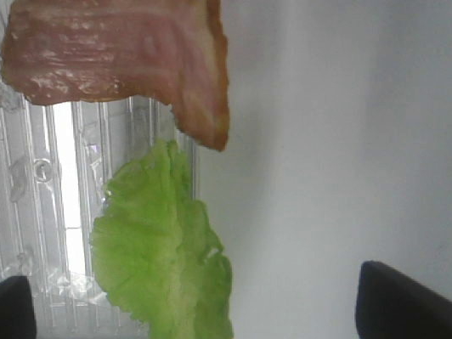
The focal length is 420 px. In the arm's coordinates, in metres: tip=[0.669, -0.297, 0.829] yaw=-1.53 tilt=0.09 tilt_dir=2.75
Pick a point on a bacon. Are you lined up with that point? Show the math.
Bacon: pixel (70, 50)
Where the gripper would land: (190, 269)
Gap right in the picture: about -0.049 m
Gap up in the picture: about 0.056 m
Picture right, in the arm's axes = (cos(yaw), sin(yaw)) = (cos(-1.53), sin(-1.53)) = (0.041, -0.999)
Picture up, in the arm's axes = (-sin(yaw), cos(yaw)) = (0.999, 0.041)
Move = gap right * picture right + gap up * picture up = -0.049 * (0.041, -0.999) + 0.056 * (0.999, 0.041) = (0.054, 0.051) m
Goal = tip + move = (0.669, -0.297) + (0.054, 0.051) = (0.723, -0.246) m
Distance to move = sqrt(0.054^2 + 0.051^2) = 0.074 m
Lined up (within 0.02 m)? 0.074 >= 0.02, so no
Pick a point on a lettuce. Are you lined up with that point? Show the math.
Lettuce: pixel (161, 265)
Where the gripper would land: (190, 269)
Gap right in the picture: about -0.013 m
Gap up in the picture: about -0.027 m
Picture right, in the arm's axes = (cos(yaw), sin(yaw)) = (cos(-1.53), sin(-1.53)) = (0.041, -0.999)
Picture up, in the arm's axes = (-sin(yaw), cos(yaw)) = (0.999, 0.041)
Move = gap right * picture right + gap up * picture up = -0.013 * (0.041, -0.999) + (-0.027) * (0.999, 0.041) = (-0.028, 0.012) m
Goal = tip + move = (0.669, -0.297) + (-0.028, 0.012) = (0.641, -0.285) m
Distance to move = sqrt((-0.028)^2 + 0.012^2) = 0.030 m
Lined up (within 0.02 m)? 0.030 >= 0.02, so no
